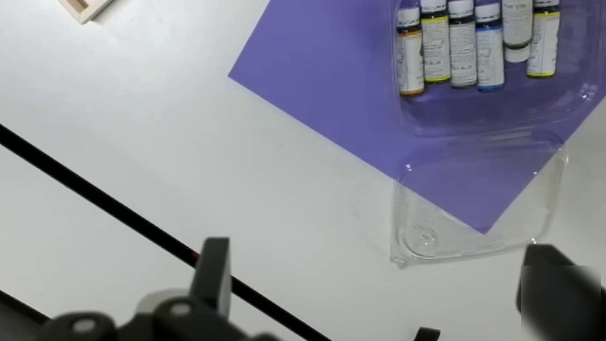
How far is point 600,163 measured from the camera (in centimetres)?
58.2

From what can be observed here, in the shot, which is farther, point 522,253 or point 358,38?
point 522,253

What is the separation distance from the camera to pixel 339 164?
1.842ft

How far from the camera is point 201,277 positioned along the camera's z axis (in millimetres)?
130

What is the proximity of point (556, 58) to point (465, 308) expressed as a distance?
290mm

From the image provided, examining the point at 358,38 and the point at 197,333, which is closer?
the point at 197,333

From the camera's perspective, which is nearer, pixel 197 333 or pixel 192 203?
pixel 197 333

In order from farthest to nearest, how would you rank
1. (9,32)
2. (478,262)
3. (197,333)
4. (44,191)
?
(478,262) → (44,191) → (9,32) → (197,333)

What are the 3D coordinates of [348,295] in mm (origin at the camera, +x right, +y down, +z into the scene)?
(52, 144, 621)

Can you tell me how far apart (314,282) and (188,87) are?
0.257 metres

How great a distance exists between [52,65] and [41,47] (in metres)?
0.018

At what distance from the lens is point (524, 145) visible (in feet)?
1.863

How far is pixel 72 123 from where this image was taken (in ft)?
1.737

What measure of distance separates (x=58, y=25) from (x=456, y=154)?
40.5 cm

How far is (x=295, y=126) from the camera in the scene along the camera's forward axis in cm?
54.4

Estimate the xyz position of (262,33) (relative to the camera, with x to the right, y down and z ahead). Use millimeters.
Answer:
(-38, -127, 511)

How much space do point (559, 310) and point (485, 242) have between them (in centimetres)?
48.8

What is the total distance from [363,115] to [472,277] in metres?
0.234

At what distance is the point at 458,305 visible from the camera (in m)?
0.635

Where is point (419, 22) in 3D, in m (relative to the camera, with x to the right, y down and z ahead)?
(0.105, -0.133, 0.503)

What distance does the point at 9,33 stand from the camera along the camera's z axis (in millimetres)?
496

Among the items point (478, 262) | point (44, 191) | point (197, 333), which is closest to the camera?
point (197, 333)

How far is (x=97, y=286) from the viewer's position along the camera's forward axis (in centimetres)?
60.0
